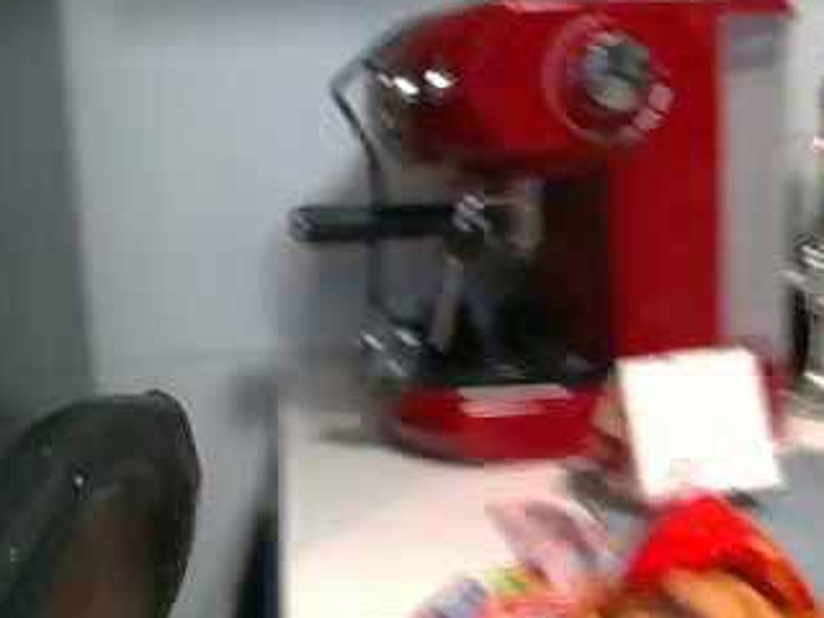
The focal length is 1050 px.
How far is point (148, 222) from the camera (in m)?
0.787
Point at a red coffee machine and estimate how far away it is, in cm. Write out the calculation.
Pixel: (606, 135)
Edges: (294, 216), (784, 219)
Span in the image = √((784 − 294)² + (219 − 216)²) = 490 px
Physical span ≈ 30.9 cm
Depth = focal length × physical span ÷ span in the image = 1050 × 30.9 ÷ 490 = 66.2 cm
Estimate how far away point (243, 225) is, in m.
0.800
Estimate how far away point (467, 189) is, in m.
0.670
